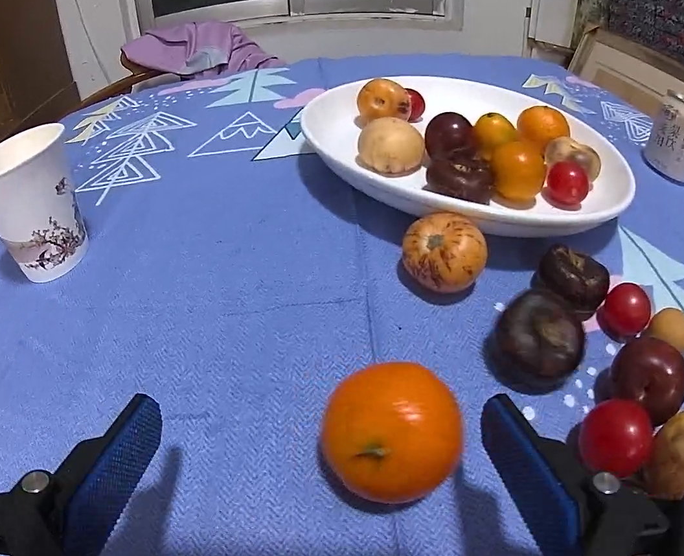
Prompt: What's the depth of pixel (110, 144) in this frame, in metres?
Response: 0.348 metres

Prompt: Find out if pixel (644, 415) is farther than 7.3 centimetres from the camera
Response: Yes

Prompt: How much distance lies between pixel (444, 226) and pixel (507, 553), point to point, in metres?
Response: 0.141 metres

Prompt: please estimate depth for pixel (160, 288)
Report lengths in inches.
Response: 7.8 inches

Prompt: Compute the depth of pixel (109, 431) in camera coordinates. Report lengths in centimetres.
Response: 8.1 centimetres

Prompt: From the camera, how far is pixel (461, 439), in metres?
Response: 0.112 metres

